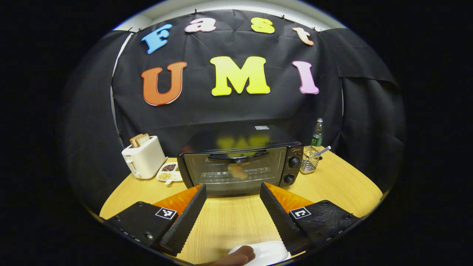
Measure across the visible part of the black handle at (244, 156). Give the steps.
Actual size: about 11.7 cm
Edges: (209, 160), (264, 155)
Size in the image = sqrt((264 - 209)^2 + (160 - 155)^2) = 55 px
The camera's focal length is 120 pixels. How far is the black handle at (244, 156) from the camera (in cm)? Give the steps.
Depth = focal length * actual size / size in the image = 120 * 11.7 / 55 = 25.5 cm
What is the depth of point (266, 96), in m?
0.61
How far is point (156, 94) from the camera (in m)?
0.53
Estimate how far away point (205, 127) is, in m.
0.61
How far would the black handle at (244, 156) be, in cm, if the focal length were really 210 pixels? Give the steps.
Depth = focal length * actual size / size in the image = 210 * 11.7 / 55 = 44.7 cm
